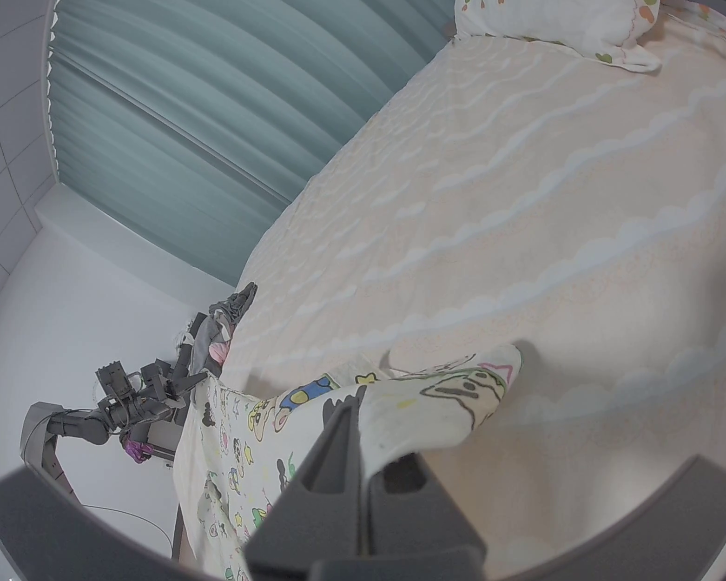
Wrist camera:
Of the spot at (x=399, y=238) and the spot at (x=239, y=252), the one nearer the lens is the spot at (x=399, y=238).
Ranking the spot at (x=171, y=324) and the spot at (x=159, y=157) by depth, the farther comes out as the spot at (x=171, y=324).
Of the spot at (x=478, y=295) and the spot at (x=209, y=87), the shallower in depth is the spot at (x=478, y=295).
distance from the spot at (x=209, y=87) to the spot at (x=159, y=157) is roughly 72.6 centimetres
The Euclidean distance from the spot at (x=239, y=252) to the spot at (x=171, y=324) measures 121.3 centimetres.
Measured in 3D, the distance from the spot at (x=478, y=295) to the spot at (x=399, y=238) is 13.5 centimetres.
